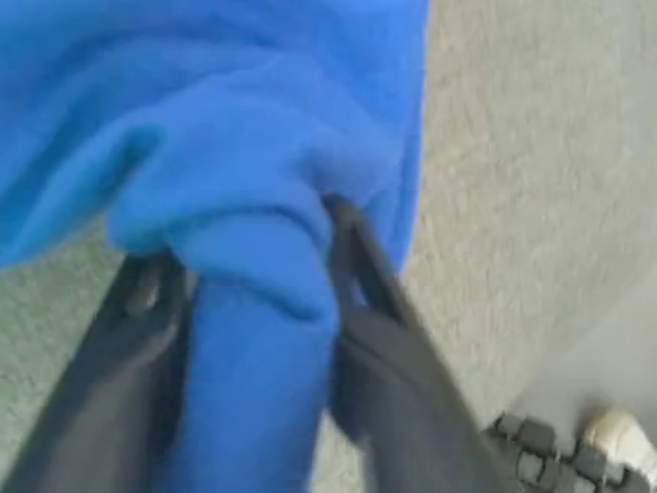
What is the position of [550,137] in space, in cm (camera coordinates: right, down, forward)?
(6.9, -3.4, 23.7)

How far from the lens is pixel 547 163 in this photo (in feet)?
0.781

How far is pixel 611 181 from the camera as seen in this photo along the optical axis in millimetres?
263

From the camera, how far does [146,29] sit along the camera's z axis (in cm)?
10.9

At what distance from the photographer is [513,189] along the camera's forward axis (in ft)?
0.747

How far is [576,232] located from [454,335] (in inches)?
2.51

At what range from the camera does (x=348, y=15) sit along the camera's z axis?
127mm

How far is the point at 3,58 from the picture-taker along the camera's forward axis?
0.335 ft

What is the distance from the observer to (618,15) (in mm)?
255

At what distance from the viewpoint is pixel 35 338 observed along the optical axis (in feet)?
0.457

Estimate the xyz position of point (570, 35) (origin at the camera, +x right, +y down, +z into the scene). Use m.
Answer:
(0.078, -0.067, 0.238)

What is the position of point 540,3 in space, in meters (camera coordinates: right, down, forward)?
(0.065, -0.074, 0.226)

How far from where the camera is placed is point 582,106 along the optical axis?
0.810ft
